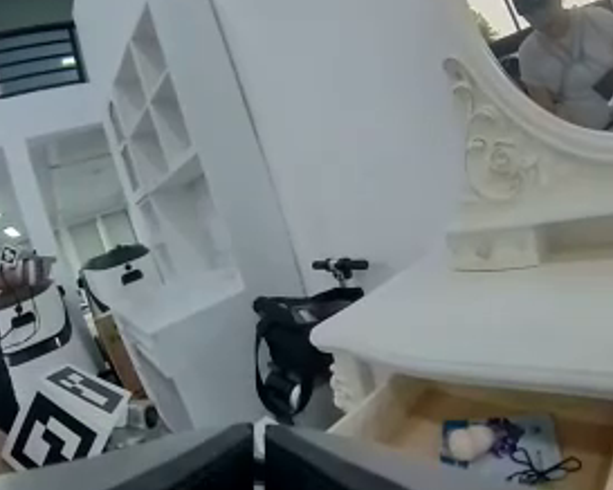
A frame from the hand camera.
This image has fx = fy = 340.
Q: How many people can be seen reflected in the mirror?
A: There is one person reflected in the mirror.
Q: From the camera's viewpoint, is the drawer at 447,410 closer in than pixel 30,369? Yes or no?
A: yes
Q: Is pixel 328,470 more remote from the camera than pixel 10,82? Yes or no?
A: no
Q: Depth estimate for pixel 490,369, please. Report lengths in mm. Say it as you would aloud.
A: three hundred forty-two millimetres
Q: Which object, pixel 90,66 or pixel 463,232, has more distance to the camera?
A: pixel 90,66
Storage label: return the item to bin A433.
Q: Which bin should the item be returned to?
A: It should be returned to bin A433.
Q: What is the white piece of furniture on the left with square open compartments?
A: A shelving unit
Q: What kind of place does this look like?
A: An indoor room with white walls
